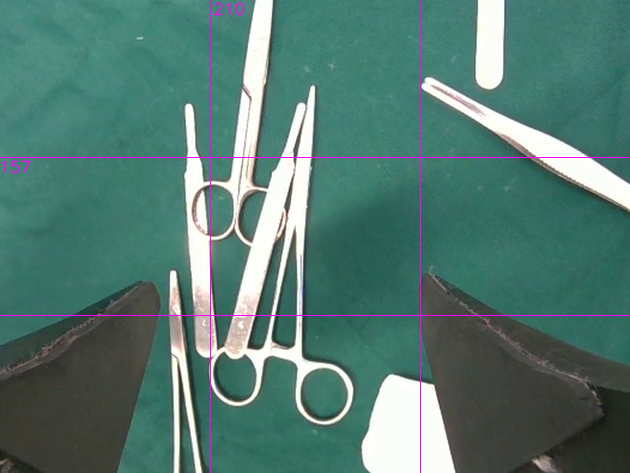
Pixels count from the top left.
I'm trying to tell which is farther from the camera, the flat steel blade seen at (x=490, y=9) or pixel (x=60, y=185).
Looks like pixel (x=60, y=185).
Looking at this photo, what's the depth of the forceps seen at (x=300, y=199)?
Approximately 0.220 m.
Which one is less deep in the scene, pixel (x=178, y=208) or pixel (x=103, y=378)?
That would be pixel (x=103, y=378).
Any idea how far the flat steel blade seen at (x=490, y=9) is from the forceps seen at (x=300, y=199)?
It's about 0.115 m.
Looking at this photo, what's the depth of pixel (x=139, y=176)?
Roughly 0.235 m from the viewpoint.
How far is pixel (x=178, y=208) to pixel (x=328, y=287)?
I'd say 0.084 m.
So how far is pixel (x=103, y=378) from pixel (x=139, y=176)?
About 0.147 m apart.
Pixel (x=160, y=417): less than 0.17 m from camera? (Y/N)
N.
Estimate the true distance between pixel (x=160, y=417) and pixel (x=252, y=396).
Roughly 0.053 m.
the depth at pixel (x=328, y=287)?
Depth: 0.223 m.
